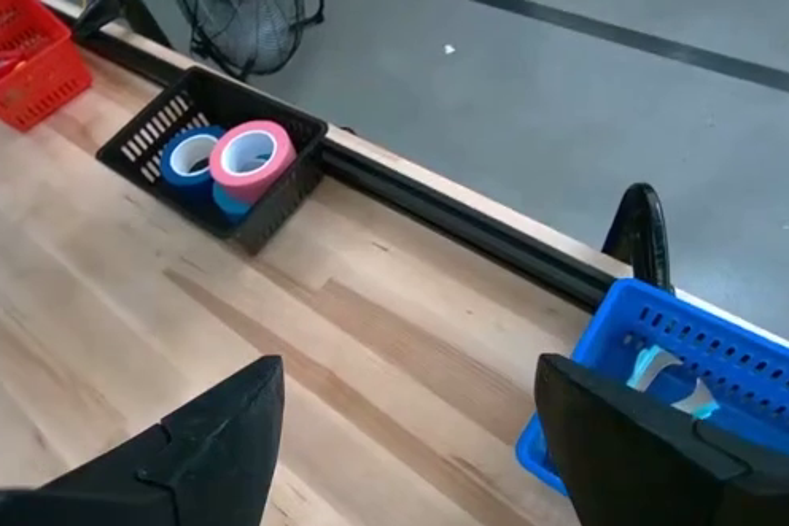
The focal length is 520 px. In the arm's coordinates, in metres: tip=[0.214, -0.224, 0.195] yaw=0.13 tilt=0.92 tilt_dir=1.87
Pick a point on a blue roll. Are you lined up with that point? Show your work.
Blue roll: at (190, 156)
Spot straight below the gripper: (468, 509)
Gap right in the image ≈ -0.201 m
Gap up in the image ≈ 0.275 m
Image right, in the arm's axes = (cos(yaw), sin(yaw)) = (cos(0.13), sin(0.13)) = (0.992, 0.130)
Image up, in the arm's axes = (-sin(yaw), cos(yaw)) = (-0.130, 0.992)
Move = gap right × image right + gap up × image up = -0.201 × (0.992, 0.130) + 0.275 × (-0.130, 0.992) = (-0.235, 0.247) m
New position = tip + move = (0.214, -0.224) + (-0.235, 0.247) = (-0.021, 0.023) m
Length of the move = √((-0.235)² + 0.247²) = 0.341 m
Lined up (within 0.02 m)? 0.341 ≥ 0.02, so no
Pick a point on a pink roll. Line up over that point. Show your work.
Pink roll: at (248, 156)
Spot straight below the gripper: (468, 509)
Gap right in the image ≈ -0.137 m
Gap up in the image ≈ 0.247 m
Image right, in the arm's axes = (cos(yaw), sin(yaw)) = (cos(0.13), sin(0.13)) = (0.992, 0.130)
Image up, in the arm's axes = (-sin(yaw), cos(yaw)) = (-0.130, 0.992)
Move = gap right × image right + gap up × image up = -0.137 × (0.992, 0.130) + 0.247 × (-0.130, 0.992) = (-0.168, 0.227) m
New position = tip + move = (0.214, -0.224) + (-0.168, 0.227) = (0.046, 0.003) m
Length of the move = √((-0.168)² + 0.227²) = 0.282 m
Lined up before the move (within 0.02 m)? 0.282 ≥ 0.02, so no
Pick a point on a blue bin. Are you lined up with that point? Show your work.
Blue bin: at (742, 382)
Spot straight below the gripper: (468, 509)
Gap right in the image ≈ 0.145 m
Gap up in the image ≈ 0.053 m
Image right, in the arm's axes = (cos(yaw), sin(yaw)) = (cos(0.13), sin(0.13)) = (0.992, 0.130)
Image up, in the arm's axes = (-sin(yaw), cos(yaw)) = (-0.130, 0.992)
Move = gap right × image right + gap up × image up = 0.145 × (0.992, 0.130) + 0.053 × (-0.130, 0.992) = (0.137, 0.071) m
New position = tip + move = (0.214, -0.224) + (0.137, 0.071) = (0.351, -0.153) m
Length of the move = √(0.137² + 0.071²) = 0.154 m
Lined up (within 0.02 m)? 0.154 ≥ 0.02, so no
